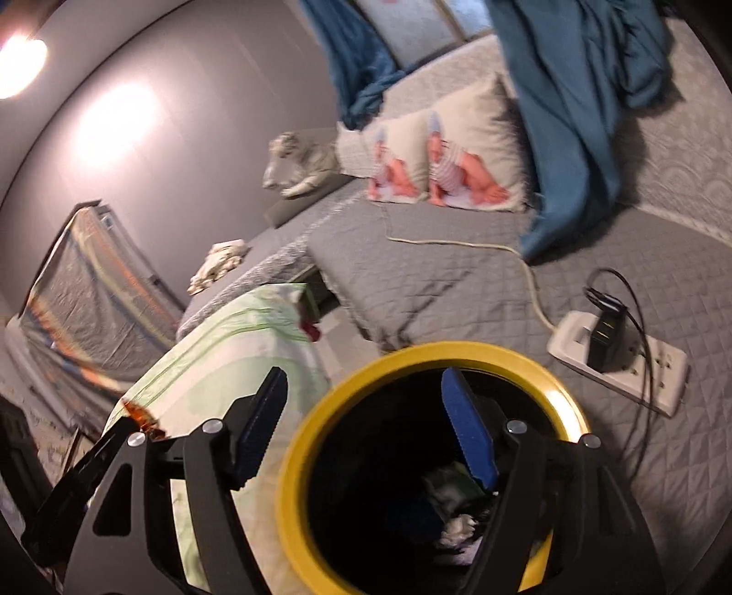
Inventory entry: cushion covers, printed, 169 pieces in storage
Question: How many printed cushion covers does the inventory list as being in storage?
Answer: The inventory lists 169 pieces in storage.

Question: Camera distance of the yellow-rimmed bin at pixel (298, 462)? No need to be exact. Reply in plain English.
Answer: Estimated at 9 inches.

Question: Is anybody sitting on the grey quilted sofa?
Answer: No, nobody is sitting on it.

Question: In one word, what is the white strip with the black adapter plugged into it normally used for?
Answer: Power

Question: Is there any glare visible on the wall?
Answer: Yes, there is a bright patch of reflected light on the grey wall at the upper left.

